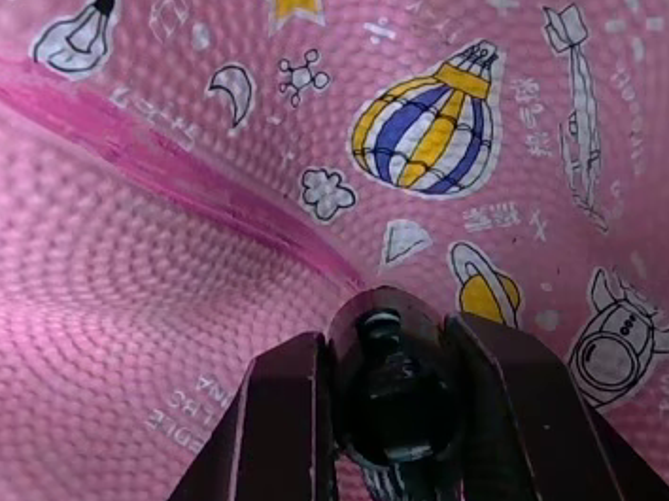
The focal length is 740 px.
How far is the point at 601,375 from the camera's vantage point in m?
0.101

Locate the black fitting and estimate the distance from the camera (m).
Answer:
[384, 394], 0.086 m

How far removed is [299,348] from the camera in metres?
0.089

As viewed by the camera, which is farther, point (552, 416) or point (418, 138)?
point (418, 138)

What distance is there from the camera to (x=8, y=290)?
89mm

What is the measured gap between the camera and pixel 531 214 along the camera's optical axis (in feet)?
0.354

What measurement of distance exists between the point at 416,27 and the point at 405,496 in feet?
0.192

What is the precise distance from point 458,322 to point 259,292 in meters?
0.031

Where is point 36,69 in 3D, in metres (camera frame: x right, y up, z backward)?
(-0.028, 0.017, -0.071)

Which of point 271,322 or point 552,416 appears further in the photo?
point 271,322

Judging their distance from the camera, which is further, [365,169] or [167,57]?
[365,169]

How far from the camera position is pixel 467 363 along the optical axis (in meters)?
0.090

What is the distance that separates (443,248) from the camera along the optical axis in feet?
0.371

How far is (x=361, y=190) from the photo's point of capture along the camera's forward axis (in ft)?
0.359

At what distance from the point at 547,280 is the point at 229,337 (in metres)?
0.047

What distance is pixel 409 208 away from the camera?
0.365 ft

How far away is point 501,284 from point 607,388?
0.85 inches

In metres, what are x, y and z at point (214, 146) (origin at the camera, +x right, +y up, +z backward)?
(-0.015, 0.012, -0.091)
